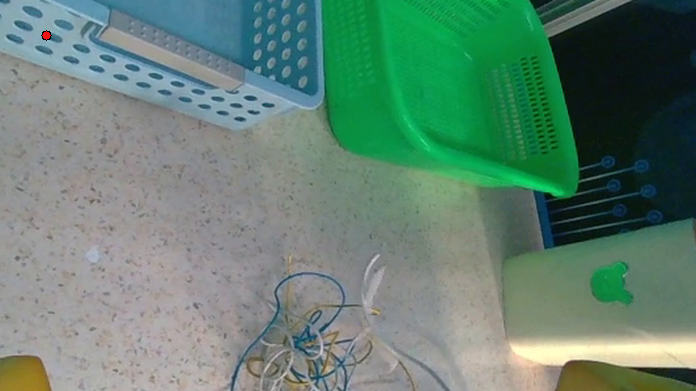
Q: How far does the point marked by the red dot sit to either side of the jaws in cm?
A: 13.1 to the left
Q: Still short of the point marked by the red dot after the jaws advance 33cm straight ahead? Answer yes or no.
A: no
